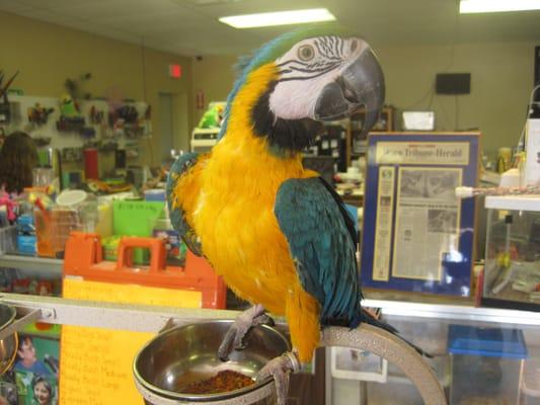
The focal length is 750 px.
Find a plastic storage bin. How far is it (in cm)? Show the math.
Location: (55, 230)
Opposite edges: (41, 255), (66, 210)
Apparent span = √((66 - 41)² + (255 - 210)²) = 51 px
True span ≈ 21.1 cm
Depth = focal length · true span / apparent span = 750 · 21.1 / 51 = 310.3 cm
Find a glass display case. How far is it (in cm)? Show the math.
Location: (513, 252)
Opposite edges: (512, 307), (514, 195)
Apparent span = √((514 - 512)² + (307 - 195)²) = 112 px
True span ≈ 37.5 cm
Depth = focal length · true span / apparent span = 750 · 37.5 / 112 = 251.1 cm
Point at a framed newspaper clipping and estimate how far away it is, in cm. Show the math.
Location: (419, 212)
Opposite edges: (415, 291), (423, 133)
Apparent span = √((423 - 415)² + (291 - 133)²) = 158 px
True span ≈ 57.4 cm
Depth = focal length · true span / apparent span = 750 · 57.4 / 158 = 272.5 cm
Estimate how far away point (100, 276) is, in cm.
267.6
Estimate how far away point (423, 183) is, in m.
2.73
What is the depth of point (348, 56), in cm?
165.2
